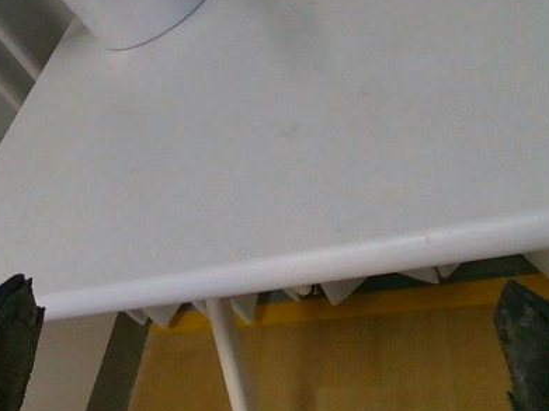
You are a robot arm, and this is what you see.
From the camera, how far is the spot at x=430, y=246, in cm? Somewhere near 28.5cm.
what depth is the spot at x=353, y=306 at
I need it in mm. The camera is 1126mm from the spot at x=353, y=306.
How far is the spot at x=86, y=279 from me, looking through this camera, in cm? Estimated at 36.4cm.
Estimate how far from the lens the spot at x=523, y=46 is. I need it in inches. That's 13.6in.
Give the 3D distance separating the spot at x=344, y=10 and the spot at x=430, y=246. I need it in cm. Around 24.3cm, point to point.
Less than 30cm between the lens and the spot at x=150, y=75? No.
